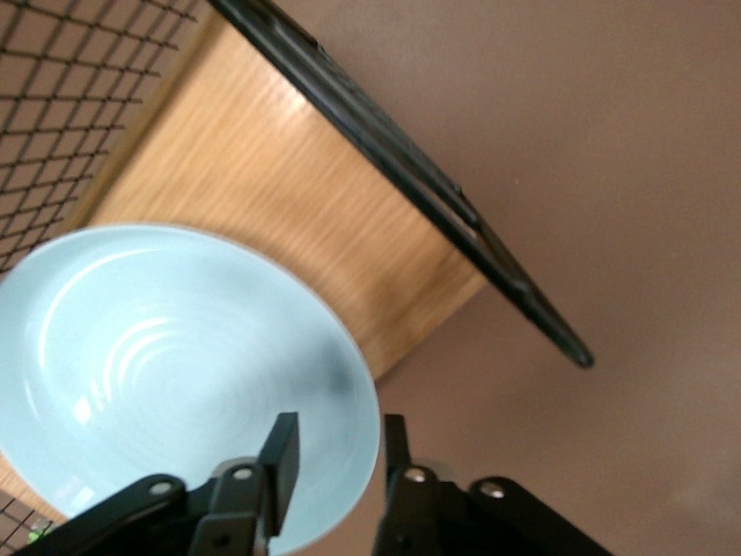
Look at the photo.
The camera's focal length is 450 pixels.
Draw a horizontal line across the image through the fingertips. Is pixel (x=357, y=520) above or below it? Pixel (x=357, y=520) appears below the fingertips in the image.
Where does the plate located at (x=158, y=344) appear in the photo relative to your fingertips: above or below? The plate located at (x=158, y=344) appears above the fingertips in the photo.
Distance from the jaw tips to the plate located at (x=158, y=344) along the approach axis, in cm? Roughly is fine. 5 centimeters forward.
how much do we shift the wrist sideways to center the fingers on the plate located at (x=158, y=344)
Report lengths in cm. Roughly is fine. From here, 9 centimeters left.
